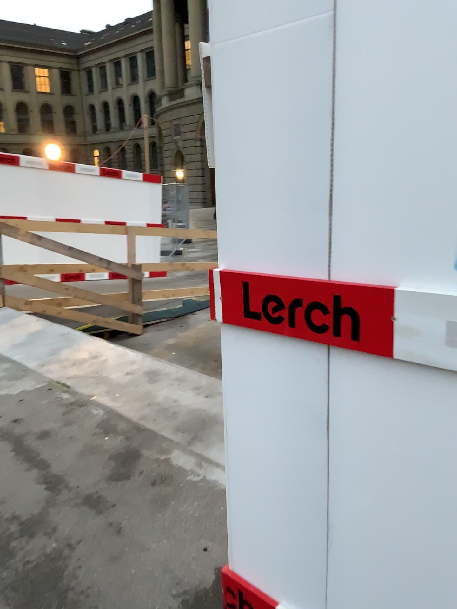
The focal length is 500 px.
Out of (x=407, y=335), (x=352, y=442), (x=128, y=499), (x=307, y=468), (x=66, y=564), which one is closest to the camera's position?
(x=407, y=335)

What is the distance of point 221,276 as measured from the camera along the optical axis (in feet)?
4.54

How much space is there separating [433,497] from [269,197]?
2.45ft

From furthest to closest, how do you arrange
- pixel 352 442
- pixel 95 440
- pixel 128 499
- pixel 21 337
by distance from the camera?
pixel 21 337 → pixel 95 440 → pixel 128 499 → pixel 352 442

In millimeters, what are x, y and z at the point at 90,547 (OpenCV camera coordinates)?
(-519, 945, 1913)

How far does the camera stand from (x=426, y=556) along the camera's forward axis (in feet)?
3.58

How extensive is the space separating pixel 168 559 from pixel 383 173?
1.55 m

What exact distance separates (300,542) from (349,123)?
106 centimetres

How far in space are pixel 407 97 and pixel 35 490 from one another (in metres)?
2.21

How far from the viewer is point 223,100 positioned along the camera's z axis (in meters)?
1.26

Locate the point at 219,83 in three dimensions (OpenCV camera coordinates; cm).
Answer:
(-2, -53, 125)

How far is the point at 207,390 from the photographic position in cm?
327

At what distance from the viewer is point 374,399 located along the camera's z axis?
3.63 ft

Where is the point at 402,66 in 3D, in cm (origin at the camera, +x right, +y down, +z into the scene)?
(32, -42, 92)

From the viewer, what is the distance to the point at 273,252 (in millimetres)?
1225

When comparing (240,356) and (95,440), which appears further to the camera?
(95,440)

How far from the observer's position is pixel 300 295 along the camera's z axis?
1.16 metres

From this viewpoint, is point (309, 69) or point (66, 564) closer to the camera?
point (309, 69)

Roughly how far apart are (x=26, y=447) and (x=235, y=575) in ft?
5.16

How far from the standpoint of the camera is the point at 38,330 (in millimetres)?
4664

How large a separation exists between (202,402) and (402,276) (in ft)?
7.45

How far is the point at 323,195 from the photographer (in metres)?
1.09

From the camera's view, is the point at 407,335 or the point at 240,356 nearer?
the point at 407,335
